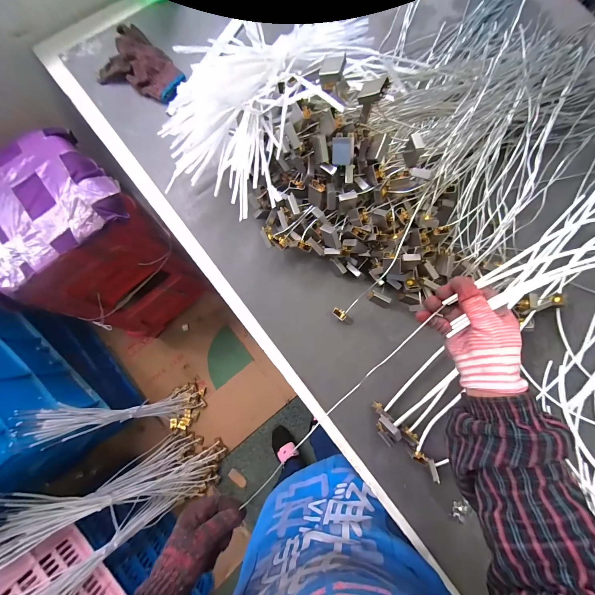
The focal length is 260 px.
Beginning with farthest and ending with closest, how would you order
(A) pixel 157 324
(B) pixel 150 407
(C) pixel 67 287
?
(A) pixel 157 324
(B) pixel 150 407
(C) pixel 67 287

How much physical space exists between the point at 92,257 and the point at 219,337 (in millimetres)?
647

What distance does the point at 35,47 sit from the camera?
52.8 cm

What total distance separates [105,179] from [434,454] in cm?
83.2

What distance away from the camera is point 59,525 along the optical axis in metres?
0.655

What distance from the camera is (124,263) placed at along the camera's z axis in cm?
66.8

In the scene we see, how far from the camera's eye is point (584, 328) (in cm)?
46.9

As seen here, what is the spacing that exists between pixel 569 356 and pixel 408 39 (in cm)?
71.1

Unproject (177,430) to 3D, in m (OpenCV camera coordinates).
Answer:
(-0.508, 0.560, 1.099)

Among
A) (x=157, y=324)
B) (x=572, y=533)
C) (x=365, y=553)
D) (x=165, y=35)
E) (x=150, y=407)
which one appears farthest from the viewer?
(x=157, y=324)

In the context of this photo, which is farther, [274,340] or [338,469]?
[338,469]

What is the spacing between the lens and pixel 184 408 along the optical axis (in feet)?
3.609

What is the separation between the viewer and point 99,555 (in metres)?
0.698

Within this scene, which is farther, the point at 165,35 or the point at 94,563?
the point at 94,563

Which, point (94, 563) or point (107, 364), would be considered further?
point (107, 364)

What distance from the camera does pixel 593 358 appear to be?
46.0 cm

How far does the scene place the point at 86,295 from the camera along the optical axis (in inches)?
26.67

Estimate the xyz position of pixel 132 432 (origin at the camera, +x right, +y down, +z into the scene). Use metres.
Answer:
(-0.789, 0.644, 1.244)

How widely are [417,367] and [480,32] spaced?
0.715 metres

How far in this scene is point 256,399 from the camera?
1.142 metres

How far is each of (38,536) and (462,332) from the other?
1.025 metres

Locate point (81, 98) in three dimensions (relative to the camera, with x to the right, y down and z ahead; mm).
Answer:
(-434, -400, 524)

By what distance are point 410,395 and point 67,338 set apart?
47.93 inches
